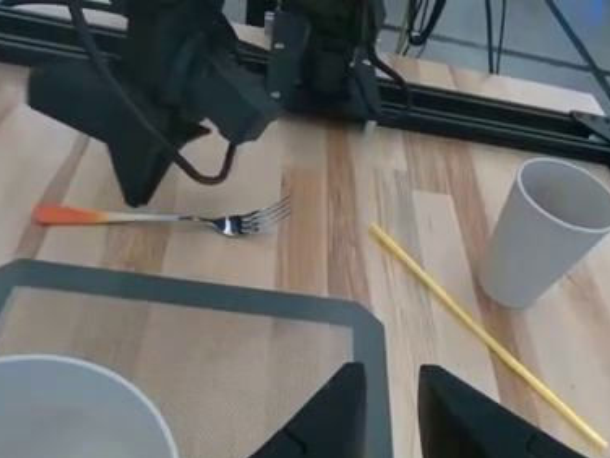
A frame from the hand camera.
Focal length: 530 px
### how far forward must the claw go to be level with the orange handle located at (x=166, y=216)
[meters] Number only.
0.344

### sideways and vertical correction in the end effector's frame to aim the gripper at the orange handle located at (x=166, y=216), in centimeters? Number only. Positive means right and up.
[-16.1, -3.9]

